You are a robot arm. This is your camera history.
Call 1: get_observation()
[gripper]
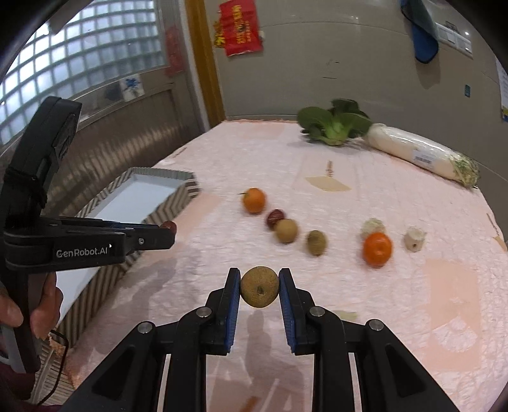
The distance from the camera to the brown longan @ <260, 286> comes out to 109mm.
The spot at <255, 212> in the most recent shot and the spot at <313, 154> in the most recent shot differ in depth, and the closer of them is the spot at <255, 212> in the most recent shot.
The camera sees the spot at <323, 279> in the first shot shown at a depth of 179mm.
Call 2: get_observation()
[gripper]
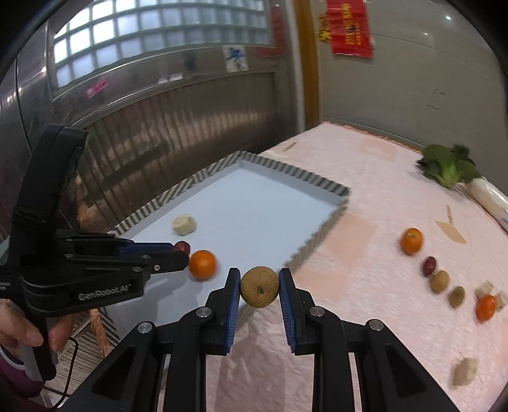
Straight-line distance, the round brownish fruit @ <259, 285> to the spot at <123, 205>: 406mm.
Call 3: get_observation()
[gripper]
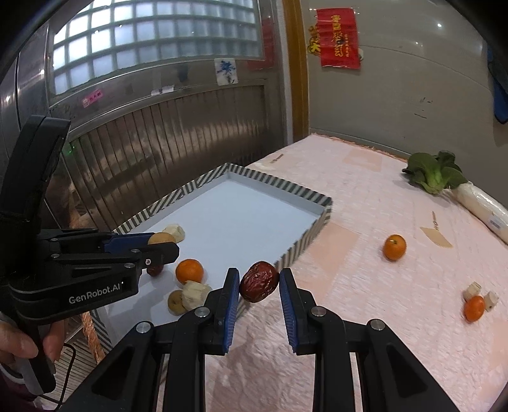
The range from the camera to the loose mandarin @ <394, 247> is 197mm.
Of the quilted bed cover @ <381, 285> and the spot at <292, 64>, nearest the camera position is the quilted bed cover @ <381, 285>.
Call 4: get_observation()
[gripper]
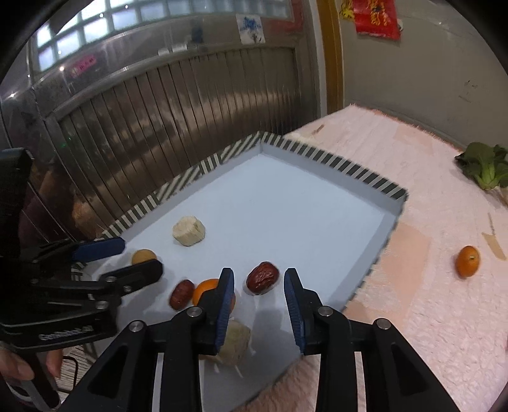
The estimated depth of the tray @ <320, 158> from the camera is 223mm.
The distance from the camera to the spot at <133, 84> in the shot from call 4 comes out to 217mm.
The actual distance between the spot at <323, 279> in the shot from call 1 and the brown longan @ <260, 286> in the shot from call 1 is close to 97mm.
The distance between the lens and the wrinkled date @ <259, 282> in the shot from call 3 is 115mm.
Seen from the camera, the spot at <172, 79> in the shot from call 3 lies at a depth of 328mm.
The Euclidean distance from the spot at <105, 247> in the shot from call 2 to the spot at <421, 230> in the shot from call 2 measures 396mm.
